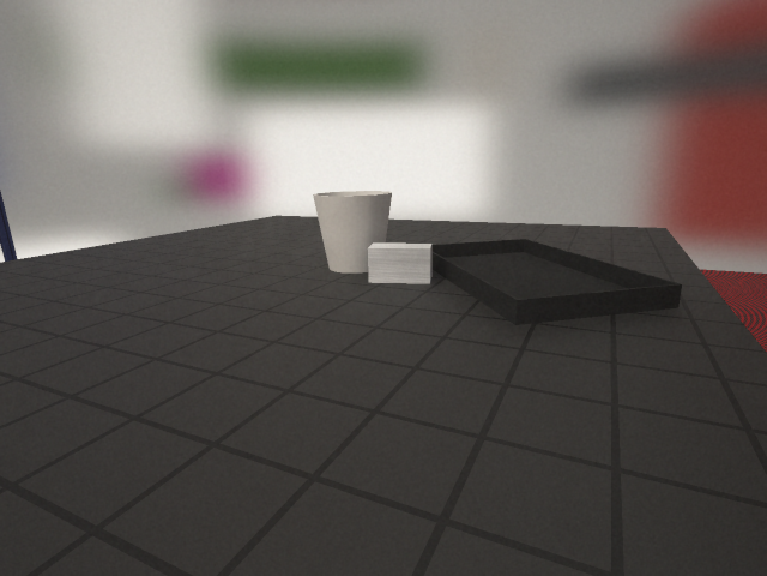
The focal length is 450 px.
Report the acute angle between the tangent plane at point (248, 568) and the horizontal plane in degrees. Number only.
0
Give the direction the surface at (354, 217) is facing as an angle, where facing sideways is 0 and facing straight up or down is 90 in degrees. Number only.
9
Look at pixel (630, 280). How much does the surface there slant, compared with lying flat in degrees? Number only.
90
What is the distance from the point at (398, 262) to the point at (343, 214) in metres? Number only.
0.08
